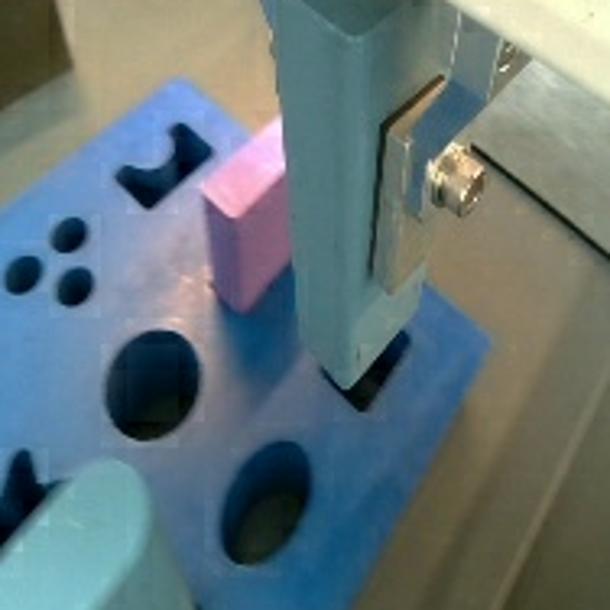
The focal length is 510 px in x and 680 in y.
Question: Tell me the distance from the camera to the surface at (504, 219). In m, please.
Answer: Depth: 0.358 meters.

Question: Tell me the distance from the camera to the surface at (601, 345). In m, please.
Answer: Depth: 0.314 meters.

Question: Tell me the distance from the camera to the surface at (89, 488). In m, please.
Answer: Depth: 0.106 meters.

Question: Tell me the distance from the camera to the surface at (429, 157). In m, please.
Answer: Depth: 0.111 meters.

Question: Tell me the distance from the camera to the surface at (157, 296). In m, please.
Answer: Depth: 0.251 meters.

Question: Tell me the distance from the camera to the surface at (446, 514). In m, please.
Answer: Depth: 0.260 meters.

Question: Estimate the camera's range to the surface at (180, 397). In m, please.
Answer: About 0.279 meters from the camera.

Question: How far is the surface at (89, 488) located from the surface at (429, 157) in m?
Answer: Estimated: 0.090 meters.

